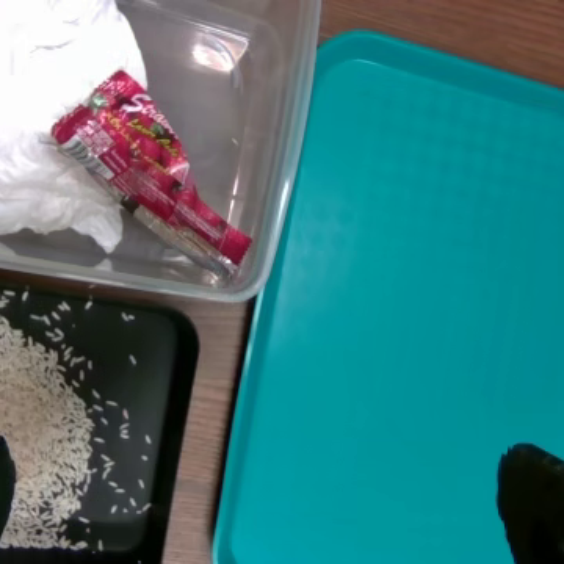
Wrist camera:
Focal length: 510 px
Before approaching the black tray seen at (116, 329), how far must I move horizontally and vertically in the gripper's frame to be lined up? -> It's 9.3 centimeters left and 10.3 centimeters down in the gripper's frame.
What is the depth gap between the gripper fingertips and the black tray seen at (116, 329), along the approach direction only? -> About 21.8 centimeters.
